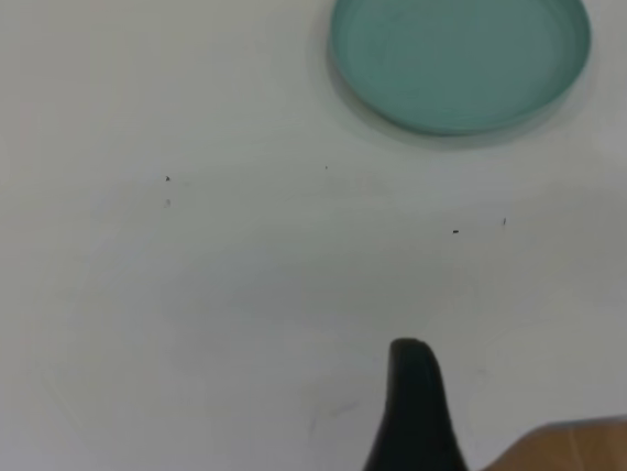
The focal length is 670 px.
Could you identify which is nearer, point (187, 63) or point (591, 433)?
point (591, 433)

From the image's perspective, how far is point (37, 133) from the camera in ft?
1.717

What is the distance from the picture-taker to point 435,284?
0.456m

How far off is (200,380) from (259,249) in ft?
0.323

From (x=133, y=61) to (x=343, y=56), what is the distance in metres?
0.172

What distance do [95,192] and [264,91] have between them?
15.1 centimetres

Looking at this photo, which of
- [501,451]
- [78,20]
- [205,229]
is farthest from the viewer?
[78,20]

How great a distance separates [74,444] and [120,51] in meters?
0.313

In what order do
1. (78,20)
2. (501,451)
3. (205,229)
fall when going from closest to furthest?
(501,451) < (205,229) < (78,20)

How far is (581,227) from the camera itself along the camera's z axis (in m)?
0.472

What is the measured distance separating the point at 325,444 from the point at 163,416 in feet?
0.337

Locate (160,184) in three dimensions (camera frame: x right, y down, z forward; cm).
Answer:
(-11.4, -3.8, 49.9)

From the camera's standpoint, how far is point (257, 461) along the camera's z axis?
1.343ft

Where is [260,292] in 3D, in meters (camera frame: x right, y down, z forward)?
(-0.036, 0.039, 0.458)

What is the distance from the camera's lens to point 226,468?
0.408 m

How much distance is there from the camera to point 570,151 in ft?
1.637

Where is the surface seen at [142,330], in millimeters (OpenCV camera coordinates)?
(-114, 63, 449)

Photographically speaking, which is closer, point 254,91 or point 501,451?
point 501,451

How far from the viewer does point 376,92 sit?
1.714 ft

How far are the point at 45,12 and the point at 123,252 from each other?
0.807 ft

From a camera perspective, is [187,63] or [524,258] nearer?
[524,258]

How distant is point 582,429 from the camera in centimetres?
41.2

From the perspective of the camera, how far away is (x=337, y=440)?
41.1cm
